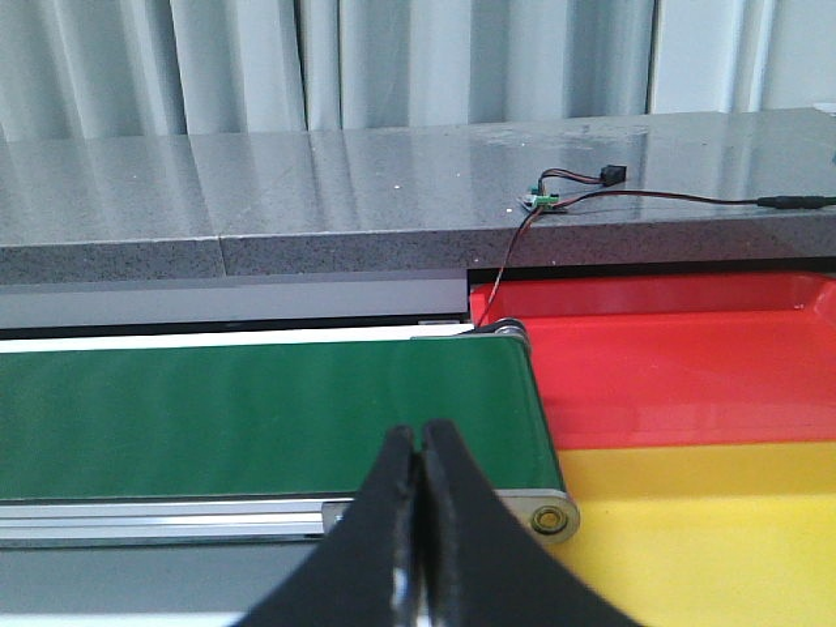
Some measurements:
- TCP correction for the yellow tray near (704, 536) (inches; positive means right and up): +5.9, -6.6
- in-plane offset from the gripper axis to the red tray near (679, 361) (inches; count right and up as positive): +8.0, -6.1
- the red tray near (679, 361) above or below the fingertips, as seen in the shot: above
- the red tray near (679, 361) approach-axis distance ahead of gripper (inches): 14.4
